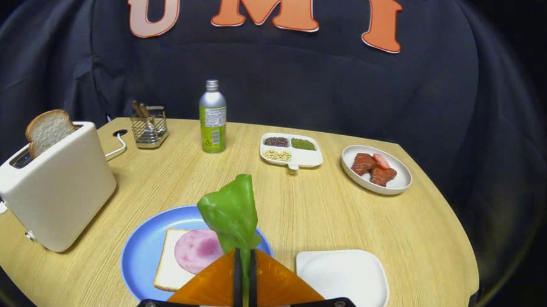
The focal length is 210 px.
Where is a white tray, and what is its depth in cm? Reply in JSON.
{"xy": [345, 279], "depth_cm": 22.0}
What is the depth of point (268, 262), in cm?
12.1
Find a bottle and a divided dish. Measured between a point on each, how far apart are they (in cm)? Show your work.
Bottle: pixel (213, 118), depth ≈ 46.5 cm
Divided dish: pixel (291, 151), depth ≈ 52.2 cm
Difference in the image plane ≈ 21.0 cm
Depth difference = 52.2 - 46.5 = 5.7 cm
Total distance = √(difference in the image plane² + depth difference²) = √(21.0² + 5.7²) = 21.8 cm
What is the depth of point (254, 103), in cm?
73.9
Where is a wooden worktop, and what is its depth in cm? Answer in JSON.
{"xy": [329, 222], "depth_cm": 33.4}
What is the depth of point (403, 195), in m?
0.40
